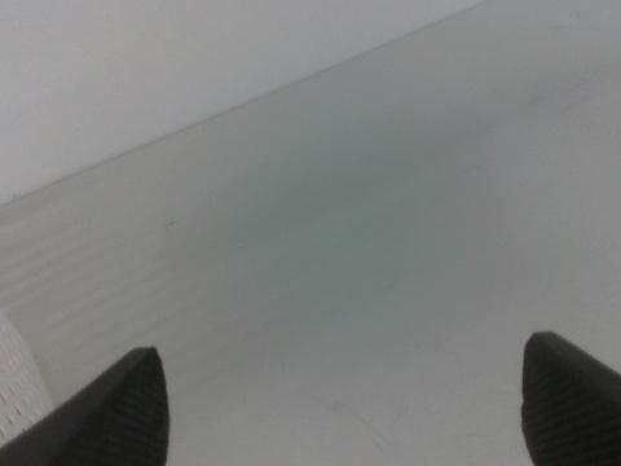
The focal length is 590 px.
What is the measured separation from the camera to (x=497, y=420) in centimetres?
36.7

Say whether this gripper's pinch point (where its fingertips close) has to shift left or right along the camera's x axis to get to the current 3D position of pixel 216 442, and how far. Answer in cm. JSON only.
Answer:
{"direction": "left", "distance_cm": 7.0}

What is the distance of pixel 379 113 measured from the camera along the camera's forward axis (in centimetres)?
59.0

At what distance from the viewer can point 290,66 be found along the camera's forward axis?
61.4cm

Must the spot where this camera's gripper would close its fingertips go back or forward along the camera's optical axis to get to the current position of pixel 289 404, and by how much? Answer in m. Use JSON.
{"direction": "forward", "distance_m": 0.280}

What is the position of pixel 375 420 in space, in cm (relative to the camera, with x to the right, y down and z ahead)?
(4.3, 12.2, 38.1)

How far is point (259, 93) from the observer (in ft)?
2.03

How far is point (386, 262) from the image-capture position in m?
0.47

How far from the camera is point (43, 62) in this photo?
19.60 inches

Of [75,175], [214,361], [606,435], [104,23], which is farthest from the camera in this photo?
[75,175]

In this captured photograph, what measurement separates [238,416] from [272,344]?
2.23 inches

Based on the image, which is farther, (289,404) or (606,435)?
(289,404)

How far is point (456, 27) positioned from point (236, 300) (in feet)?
1.38

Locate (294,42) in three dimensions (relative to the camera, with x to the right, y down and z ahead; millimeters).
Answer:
(-16, -193, 595)

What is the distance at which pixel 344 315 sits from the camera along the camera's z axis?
0.44 meters

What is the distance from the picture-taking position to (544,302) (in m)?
0.42

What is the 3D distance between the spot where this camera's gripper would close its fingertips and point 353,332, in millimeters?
313

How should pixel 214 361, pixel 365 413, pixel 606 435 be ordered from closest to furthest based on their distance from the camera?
pixel 606 435 < pixel 365 413 < pixel 214 361

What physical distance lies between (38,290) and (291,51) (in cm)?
32.9

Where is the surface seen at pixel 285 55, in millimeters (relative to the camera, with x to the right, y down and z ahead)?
(-26, -182, 601)

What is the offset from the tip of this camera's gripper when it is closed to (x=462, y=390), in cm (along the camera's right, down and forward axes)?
(9.2, 7.3, 26.5)

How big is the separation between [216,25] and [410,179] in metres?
0.23

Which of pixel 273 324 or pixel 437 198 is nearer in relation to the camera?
pixel 273 324

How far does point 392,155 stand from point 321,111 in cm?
10.0

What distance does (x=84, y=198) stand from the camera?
569 millimetres

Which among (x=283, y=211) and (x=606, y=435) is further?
(x=283, y=211)

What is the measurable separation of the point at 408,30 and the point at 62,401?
508 mm
